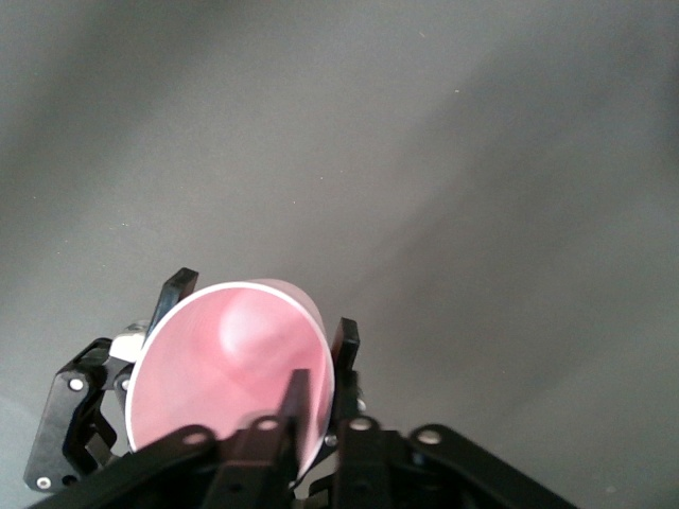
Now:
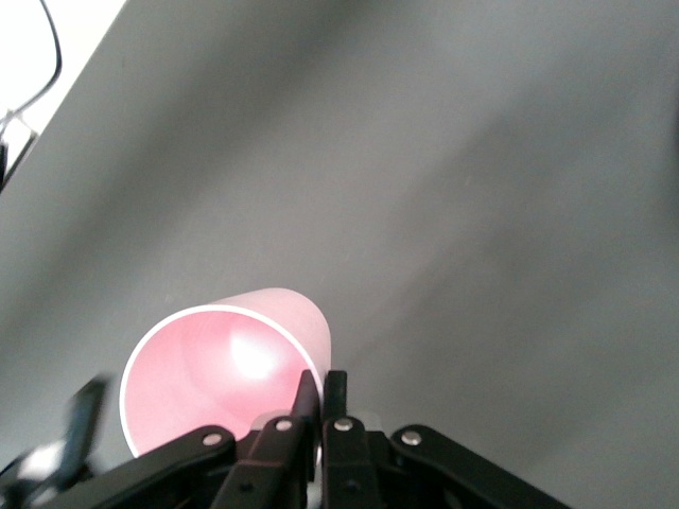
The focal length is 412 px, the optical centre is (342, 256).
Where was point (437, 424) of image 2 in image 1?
[415, 352]
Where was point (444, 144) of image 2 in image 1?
[433, 45]
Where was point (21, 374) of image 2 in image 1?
out of view
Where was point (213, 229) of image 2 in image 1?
[171, 145]
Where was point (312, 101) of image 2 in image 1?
out of view
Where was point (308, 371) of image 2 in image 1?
moved
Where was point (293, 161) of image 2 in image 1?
[259, 63]
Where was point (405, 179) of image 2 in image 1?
[388, 87]
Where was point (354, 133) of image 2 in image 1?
[331, 29]
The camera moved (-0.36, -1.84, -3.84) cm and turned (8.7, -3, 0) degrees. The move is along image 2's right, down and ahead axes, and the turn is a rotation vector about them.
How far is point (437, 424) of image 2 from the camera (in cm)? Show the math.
Match in image 1: (415, 352)
Lens distortion: small
Corrected for the turn = (415, 352) rotated by (-8.7, 3, 0) degrees = (442, 422)
Shift in x = 442 - 437 = 5 px, too small to triangulate
Depth by eye ≈ 54.4 cm
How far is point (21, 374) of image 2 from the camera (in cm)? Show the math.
Match in image 1: out of view, so can't triangulate
Depth by eye ≈ 58.7 cm
